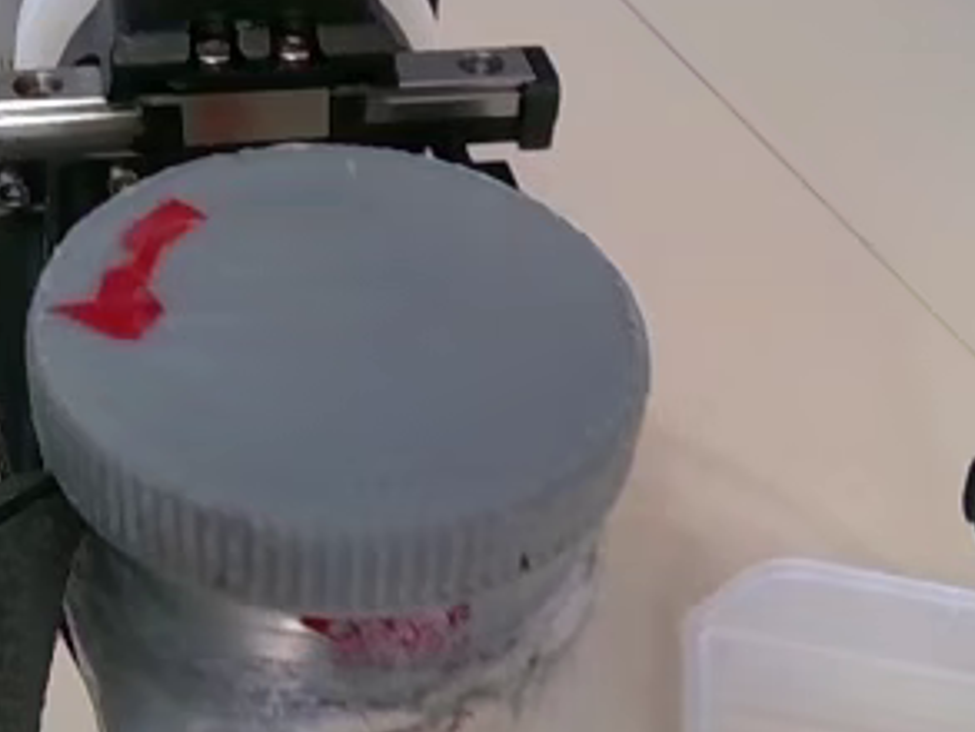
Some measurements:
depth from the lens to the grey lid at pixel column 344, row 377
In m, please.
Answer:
0.095 meters
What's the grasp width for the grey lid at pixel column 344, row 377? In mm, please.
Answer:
46 millimeters
